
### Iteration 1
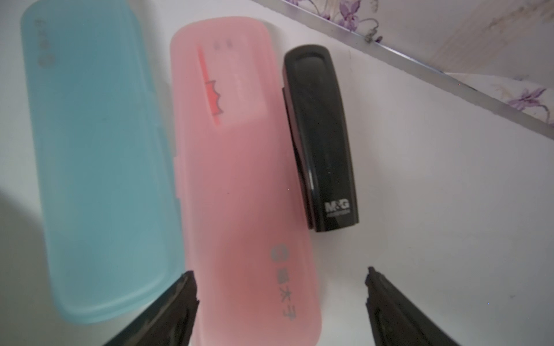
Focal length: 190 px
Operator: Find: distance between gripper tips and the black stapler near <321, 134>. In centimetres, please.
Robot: 7.6 cm.

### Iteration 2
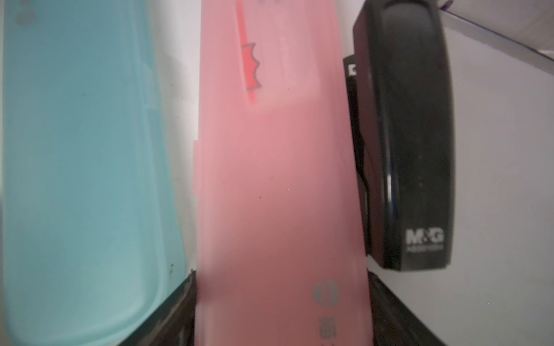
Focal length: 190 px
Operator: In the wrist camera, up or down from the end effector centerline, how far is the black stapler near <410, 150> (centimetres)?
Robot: Up: 6.5 cm.

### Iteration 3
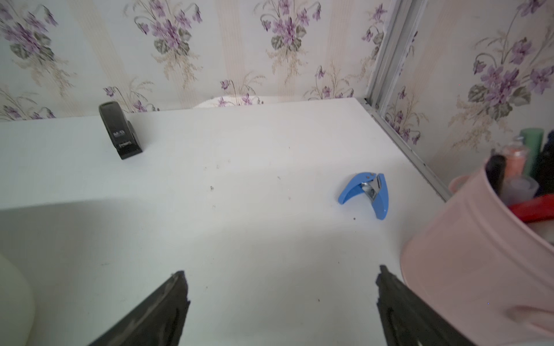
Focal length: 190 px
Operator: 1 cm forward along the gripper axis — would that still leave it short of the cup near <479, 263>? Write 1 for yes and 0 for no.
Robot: 1
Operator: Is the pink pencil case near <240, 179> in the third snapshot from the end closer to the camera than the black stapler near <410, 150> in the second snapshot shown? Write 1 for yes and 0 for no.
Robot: 0
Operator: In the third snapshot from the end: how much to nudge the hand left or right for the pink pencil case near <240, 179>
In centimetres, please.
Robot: Left: 2.9 cm.
